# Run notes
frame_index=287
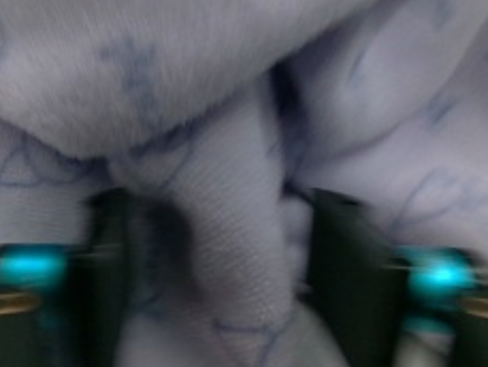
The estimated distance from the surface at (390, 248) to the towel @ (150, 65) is five centimetres.
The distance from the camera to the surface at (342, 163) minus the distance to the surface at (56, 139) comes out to six centimetres.
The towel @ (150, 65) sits eight centimetres from the camera.
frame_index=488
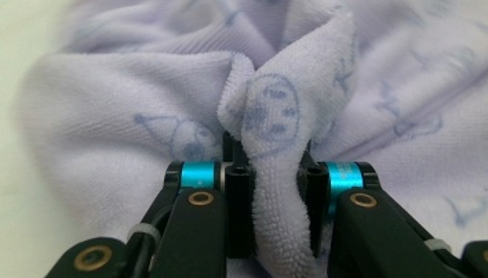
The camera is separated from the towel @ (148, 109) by eleven centimetres.
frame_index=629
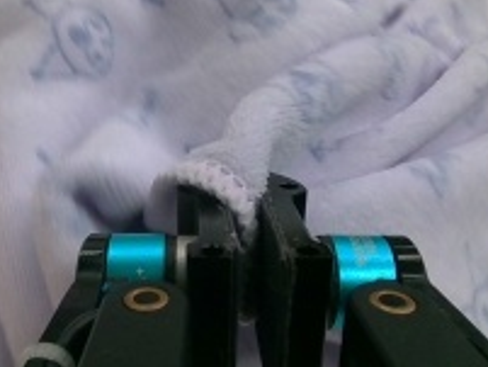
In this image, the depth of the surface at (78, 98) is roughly fifteen centimetres.
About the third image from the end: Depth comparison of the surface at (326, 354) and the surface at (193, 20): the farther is the surface at (326, 354).
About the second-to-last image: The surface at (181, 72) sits twelve centimetres from the camera.
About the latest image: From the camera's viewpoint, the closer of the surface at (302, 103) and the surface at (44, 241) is the surface at (44, 241).
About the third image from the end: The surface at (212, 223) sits nine centimetres from the camera.
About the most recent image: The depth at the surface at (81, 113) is fourteen centimetres.
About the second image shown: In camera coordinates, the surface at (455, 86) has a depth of thirteen centimetres.
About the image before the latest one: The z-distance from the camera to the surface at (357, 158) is eleven centimetres.
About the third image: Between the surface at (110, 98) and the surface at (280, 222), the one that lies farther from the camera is the surface at (110, 98).
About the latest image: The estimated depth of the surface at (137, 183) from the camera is eleven centimetres.
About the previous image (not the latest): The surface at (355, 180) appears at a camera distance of eight centimetres.
